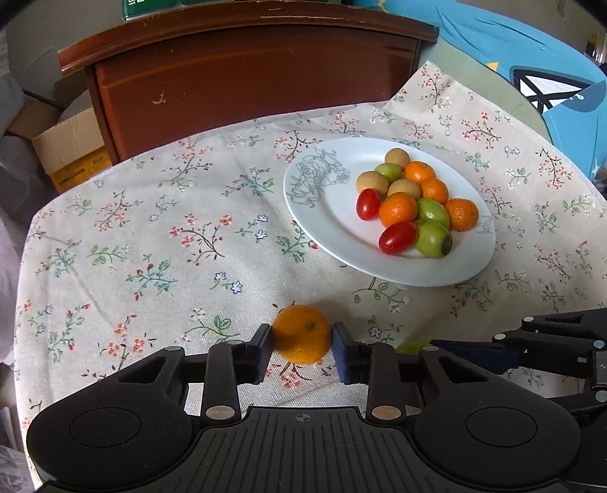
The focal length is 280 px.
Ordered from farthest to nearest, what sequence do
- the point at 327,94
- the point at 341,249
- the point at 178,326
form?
1. the point at 327,94
2. the point at 341,249
3. the point at 178,326

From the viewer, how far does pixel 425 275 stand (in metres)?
0.19

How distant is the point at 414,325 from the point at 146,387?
0.540 ft

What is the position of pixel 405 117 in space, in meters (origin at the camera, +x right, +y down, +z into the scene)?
(0.159, -0.229, 0.386)

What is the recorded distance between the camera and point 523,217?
10.47 inches

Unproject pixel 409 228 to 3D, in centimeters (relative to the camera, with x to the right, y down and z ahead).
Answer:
(7.7, -2.5, 19.9)

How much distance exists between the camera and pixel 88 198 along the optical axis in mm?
240

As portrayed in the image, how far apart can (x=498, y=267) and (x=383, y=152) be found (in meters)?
0.18

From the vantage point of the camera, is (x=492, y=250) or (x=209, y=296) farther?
(x=492, y=250)

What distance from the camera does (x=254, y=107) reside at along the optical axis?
1.012ft

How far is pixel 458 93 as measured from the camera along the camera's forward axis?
1.047 ft

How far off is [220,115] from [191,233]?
168mm

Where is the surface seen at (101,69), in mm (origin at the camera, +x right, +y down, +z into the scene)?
(-202, -192, 176)

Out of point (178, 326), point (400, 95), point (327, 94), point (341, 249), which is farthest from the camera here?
point (400, 95)

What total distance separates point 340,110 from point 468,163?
0.20 meters

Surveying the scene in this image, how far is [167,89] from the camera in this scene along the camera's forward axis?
23.5cm

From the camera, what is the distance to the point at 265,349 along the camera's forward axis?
0.12 meters

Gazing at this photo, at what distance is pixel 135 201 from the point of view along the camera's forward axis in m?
0.24

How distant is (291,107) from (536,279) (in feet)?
1.16

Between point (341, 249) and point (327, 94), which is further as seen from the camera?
point (327, 94)

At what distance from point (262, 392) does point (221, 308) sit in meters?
0.06

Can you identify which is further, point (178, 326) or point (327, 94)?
point (327, 94)

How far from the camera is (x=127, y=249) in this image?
0.677 ft
